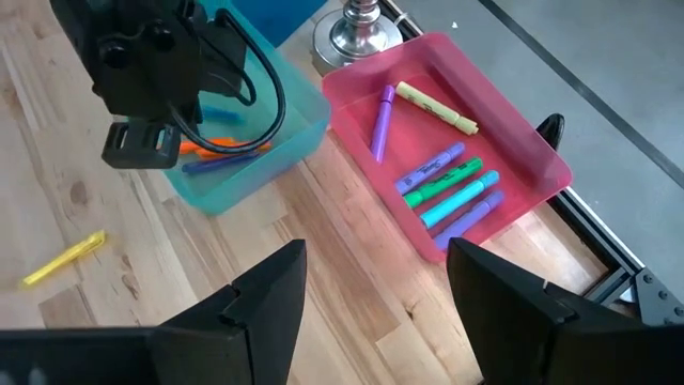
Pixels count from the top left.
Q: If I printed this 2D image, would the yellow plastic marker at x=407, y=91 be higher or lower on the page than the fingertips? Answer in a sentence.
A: The yellow plastic marker at x=407, y=91 is higher in the 2D image.
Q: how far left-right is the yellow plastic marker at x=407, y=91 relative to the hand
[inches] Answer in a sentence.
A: The arm's lateral step to align the jaws with the yellow plastic marker at x=407, y=91 is 2.7in to the right.
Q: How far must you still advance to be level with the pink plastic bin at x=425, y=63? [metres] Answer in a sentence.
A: The fingertips would come level with the pink plastic bin at x=425, y=63 after a forward move of 0.419m.
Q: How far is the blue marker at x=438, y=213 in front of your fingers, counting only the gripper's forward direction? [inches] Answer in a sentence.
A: The approach depth from the fingertips to the blue marker at x=438, y=213 is about 10.5in.
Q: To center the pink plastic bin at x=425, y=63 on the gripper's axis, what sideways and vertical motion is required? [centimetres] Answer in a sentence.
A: To line the gripper up with the pink plastic bin at x=425, y=63 in its own frame, it should move 9.7cm to the right and 5.5cm up.
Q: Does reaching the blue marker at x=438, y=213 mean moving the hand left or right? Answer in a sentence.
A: Relative to the end effector, the blue marker at x=438, y=213 falls on the right.
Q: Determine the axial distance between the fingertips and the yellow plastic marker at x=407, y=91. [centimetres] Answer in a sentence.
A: Measured along the approach axis, the fingertips are short of the yellow plastic marker at x=407, y=91 by 38.5cm.
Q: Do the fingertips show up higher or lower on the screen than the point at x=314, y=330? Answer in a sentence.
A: The fingertips are higher in the image.
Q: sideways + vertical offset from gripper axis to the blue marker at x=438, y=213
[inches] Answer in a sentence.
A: In the gripper's own frame, pointing the fingers straight at the blue marker at x=438, y=213 calls for a shift of 3.6in to the right and 4.1in down.
